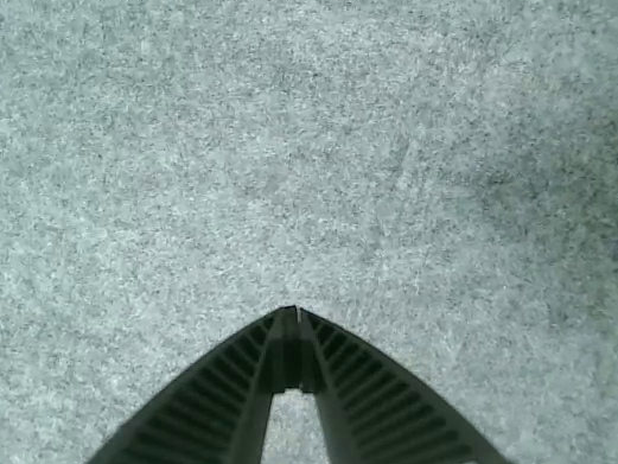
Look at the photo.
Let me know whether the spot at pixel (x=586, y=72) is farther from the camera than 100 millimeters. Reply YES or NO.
YES
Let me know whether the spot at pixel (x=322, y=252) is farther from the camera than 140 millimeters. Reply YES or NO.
YES
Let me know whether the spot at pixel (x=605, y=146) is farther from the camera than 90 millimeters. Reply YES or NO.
YES
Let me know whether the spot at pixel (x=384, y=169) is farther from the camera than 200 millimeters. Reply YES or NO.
YES
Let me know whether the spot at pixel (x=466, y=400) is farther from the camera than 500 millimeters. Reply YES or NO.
NO
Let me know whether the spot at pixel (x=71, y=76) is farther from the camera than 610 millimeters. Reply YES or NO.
NO
